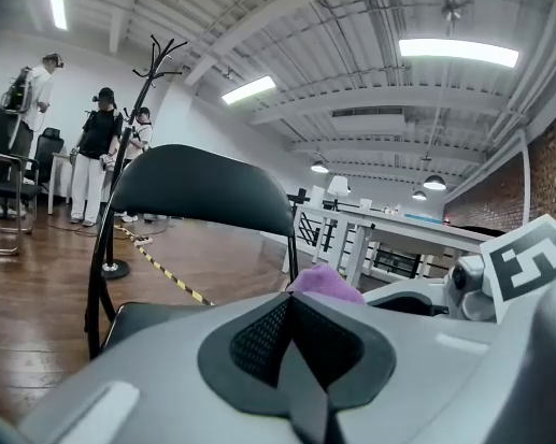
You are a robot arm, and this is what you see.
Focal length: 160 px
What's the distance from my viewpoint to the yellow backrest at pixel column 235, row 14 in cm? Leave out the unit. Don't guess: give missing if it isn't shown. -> missing
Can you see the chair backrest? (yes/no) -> yes
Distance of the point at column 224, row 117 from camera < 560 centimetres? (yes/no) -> yes
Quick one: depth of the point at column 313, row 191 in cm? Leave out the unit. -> 169.2
